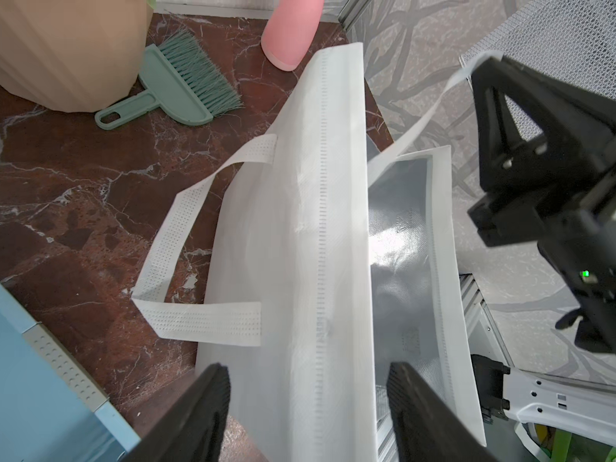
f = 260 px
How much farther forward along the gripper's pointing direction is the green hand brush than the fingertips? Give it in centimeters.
roughly 37.4 cm
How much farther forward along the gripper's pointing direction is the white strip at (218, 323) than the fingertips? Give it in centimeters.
roughly 7.0 cm
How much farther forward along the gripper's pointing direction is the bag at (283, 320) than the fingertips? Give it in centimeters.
roughly 4.4 cm
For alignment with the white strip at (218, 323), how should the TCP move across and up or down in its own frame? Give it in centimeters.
6.2 cm to the left / 4.6 cm down
